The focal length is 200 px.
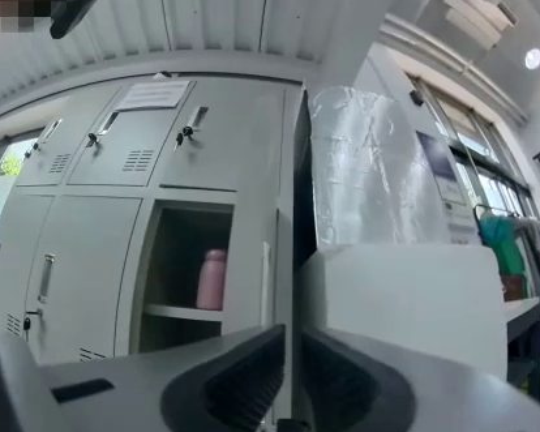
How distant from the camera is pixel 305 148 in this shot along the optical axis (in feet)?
1.71

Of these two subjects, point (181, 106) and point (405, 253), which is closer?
point (405, 253)

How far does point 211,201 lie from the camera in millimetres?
401

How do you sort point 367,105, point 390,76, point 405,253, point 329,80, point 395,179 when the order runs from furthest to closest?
1. point 390,76
2. point 329,80
3. point 367,105
4. point 395,179
5. point 405,253

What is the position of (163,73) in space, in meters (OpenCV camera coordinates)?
(-0.421, -0.548, 0.638)

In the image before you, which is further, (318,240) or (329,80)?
(329,80)

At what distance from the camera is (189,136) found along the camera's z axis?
17.94 inches

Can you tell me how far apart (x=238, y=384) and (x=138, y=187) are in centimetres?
45.5

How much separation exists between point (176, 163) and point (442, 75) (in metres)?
4.57

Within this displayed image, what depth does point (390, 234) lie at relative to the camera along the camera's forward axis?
16.40 inches

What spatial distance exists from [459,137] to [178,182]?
11.640ft

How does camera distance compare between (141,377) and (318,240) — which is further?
(318,240)

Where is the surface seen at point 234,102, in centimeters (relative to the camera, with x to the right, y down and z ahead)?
(-10.9, -33.0, 53.5)

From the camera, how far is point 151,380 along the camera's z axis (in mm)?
44

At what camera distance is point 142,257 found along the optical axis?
348mm

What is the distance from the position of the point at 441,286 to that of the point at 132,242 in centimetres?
62.6

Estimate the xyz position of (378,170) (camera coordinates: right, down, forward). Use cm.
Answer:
(30.2, -13.2, 49.5)

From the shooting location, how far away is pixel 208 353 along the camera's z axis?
2.82 inches

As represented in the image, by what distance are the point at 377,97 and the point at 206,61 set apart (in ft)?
4.21

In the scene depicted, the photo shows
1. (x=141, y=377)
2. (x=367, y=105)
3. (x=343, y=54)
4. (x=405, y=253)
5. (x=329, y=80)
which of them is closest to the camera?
(x=141, y=377)

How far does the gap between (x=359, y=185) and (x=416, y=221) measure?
0.624ft

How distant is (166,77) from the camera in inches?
23.02

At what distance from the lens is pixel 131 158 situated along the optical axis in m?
0.43
